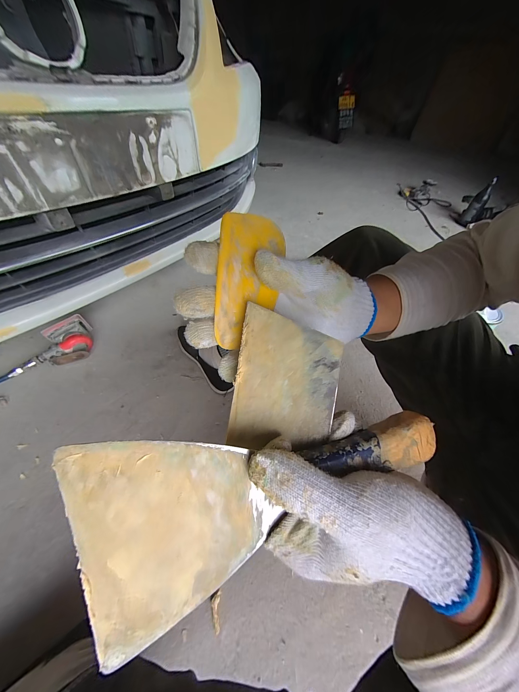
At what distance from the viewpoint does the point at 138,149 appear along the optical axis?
42.7cm

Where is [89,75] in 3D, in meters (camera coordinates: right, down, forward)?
(-0.269, -0.428, 0.366)

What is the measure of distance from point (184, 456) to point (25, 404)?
26.78 inches

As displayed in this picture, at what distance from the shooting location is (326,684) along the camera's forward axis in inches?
12.87

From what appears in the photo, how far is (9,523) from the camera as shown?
419 millimetres

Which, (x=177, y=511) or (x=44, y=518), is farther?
(x=44, y=518)

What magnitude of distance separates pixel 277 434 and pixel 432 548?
0.106 metres

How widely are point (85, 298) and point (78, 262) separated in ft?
0.235

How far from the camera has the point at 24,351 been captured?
0.673 meters

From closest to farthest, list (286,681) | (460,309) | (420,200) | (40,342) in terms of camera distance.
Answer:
(460,309) < (286,681) < (40,342) < (420,200)

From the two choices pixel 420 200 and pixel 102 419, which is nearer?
pixel 102 419

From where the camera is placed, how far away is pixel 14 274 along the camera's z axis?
1.331 feet

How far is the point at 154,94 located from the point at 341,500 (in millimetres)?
657

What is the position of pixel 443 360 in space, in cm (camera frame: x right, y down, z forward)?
(26.6, 2.1, 33.4)

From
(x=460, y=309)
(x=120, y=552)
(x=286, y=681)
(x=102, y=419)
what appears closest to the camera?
(x=120, y=552)

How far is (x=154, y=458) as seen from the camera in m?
0.133

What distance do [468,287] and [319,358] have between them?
0.243 m

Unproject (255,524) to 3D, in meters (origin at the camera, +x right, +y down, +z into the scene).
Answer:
(-0.002, 0.113, 0.146)

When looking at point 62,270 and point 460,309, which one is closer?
point 460,309

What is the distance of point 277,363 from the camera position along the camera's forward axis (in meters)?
0.169

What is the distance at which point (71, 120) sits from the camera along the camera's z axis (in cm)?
34.1

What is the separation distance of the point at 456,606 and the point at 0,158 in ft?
2.073

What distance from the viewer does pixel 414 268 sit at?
0.267 m
